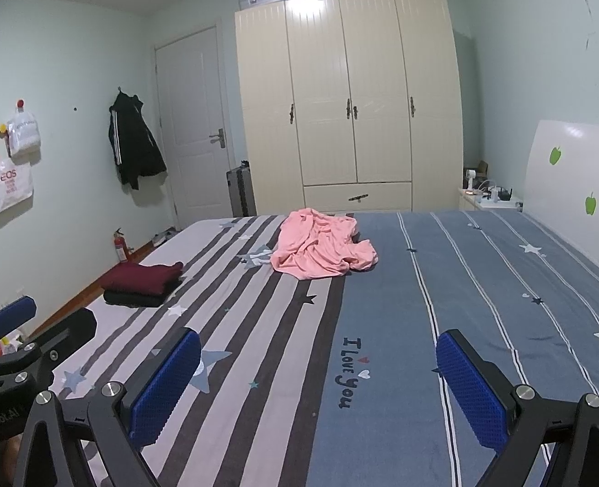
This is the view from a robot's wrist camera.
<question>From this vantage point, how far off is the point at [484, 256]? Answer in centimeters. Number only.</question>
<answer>83.3</answer>
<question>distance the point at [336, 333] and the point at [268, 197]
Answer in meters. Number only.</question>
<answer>1.612</answer>
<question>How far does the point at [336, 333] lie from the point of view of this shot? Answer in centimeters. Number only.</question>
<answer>60.0</answer>
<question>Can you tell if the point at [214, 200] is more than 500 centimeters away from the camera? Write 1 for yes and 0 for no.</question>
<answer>0</answer>
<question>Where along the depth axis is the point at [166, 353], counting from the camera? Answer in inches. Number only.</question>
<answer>3.5</answer>
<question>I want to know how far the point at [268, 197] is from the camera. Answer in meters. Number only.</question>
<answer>2.085</answer>
